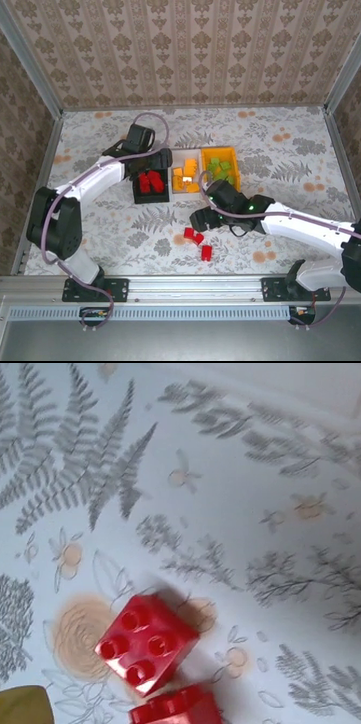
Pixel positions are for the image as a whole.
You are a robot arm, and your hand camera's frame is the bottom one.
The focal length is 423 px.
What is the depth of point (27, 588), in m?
0.220
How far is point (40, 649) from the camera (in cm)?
21.4
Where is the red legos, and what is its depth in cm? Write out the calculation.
Location: (145, 643)
Edges: (118, 674), (173, 611)
Size in pixels = sqrt((173 - 118)^2 + (674 - 611)^2) = 84 px
True size: about 3.6 cm
Distance = focal length * true size / size in pixels = 423 * 3.6 / 84 = 18.1 cm
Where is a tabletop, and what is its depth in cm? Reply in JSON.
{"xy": [15, 446], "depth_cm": 23.1}
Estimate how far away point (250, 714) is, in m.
0.183
